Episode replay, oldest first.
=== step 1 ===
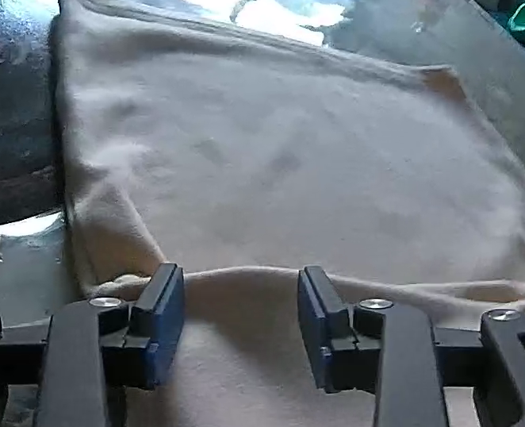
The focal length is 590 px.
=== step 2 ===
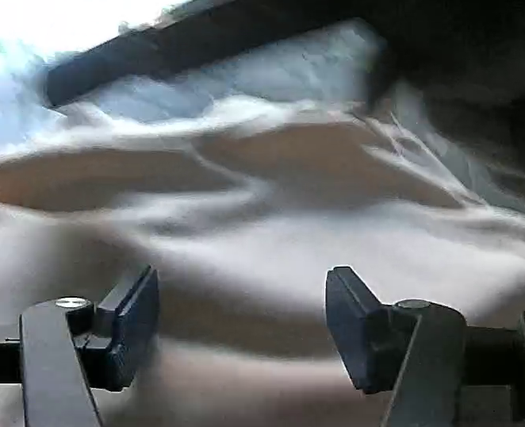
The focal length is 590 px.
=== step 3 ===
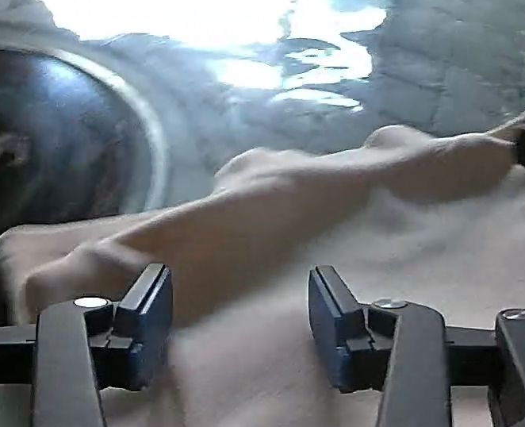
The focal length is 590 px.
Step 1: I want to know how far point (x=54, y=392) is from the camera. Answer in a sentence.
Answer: It's roughly 75 mm from the lens.
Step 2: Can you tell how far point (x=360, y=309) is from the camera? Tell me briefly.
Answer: Maybe 115 mm.
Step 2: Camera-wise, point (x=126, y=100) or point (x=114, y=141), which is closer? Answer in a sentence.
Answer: Point (x=114, y=141) sits closer.
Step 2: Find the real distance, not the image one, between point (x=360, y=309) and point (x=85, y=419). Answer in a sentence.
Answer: It comes to 63 mm.
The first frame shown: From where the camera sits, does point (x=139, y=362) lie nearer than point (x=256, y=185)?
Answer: Yes.
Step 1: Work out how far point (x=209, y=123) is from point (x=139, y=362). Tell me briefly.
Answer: Somewhere around 184 mm.
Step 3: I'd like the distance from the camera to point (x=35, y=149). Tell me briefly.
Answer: Roughly 256 mm from the viewpoint.
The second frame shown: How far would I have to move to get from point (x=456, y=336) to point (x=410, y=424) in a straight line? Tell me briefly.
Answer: Just about 29 mm.
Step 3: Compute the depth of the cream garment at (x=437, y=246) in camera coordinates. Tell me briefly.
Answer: Roughly 216 mm.
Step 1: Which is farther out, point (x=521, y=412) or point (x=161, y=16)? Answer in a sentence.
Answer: Point (x=161, y=16), it's more distant.
